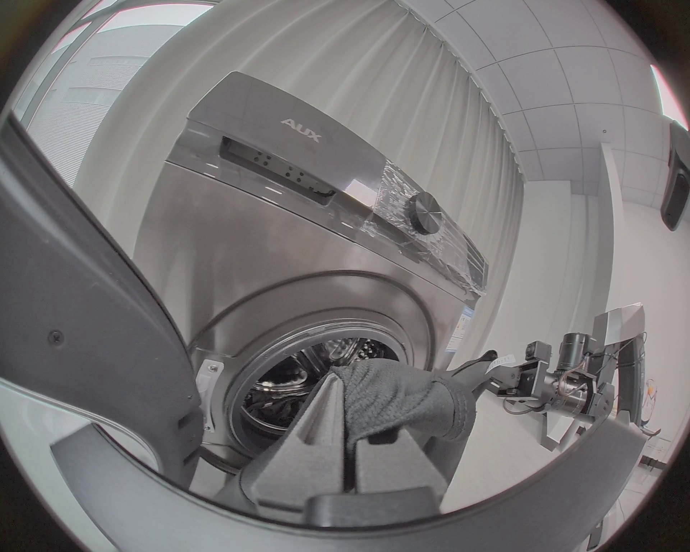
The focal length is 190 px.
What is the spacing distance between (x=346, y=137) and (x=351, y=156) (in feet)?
0.085

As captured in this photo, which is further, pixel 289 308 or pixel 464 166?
pixel 464 166

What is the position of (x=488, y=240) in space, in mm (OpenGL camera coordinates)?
(1322, 319, -1430)

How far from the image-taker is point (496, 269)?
5.434ft

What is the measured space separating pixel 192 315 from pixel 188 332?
2.2 cm

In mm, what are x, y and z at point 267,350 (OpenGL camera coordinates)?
(-91, -88, -198)

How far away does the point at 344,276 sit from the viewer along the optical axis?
0.727 ft

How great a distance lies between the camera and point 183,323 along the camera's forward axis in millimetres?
150

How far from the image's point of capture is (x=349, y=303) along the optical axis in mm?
237

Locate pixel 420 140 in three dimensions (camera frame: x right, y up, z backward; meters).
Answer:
(0.424, 0.755, -0.856)

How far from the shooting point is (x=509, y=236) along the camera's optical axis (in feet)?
5.538

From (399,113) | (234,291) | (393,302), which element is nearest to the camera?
(234,291)

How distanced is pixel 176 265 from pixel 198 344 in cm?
8.8

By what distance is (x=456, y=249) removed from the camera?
297mm

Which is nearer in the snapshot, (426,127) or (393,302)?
(393,302)

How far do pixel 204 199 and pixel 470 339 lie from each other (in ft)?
7.548

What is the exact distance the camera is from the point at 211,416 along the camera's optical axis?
0.177 m

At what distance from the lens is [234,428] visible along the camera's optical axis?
19.2 cm

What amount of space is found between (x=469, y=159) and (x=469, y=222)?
1.600ft

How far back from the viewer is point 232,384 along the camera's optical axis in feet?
0.604

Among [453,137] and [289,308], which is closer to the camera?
[289,308]

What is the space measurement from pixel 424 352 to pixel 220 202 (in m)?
0.403

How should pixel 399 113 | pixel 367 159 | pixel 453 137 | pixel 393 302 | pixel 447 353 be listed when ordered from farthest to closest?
1. pixel 453 137
2. pixel 399 113
3. pixel 447 353
4. pixel 393 302
5. pixel 367 159
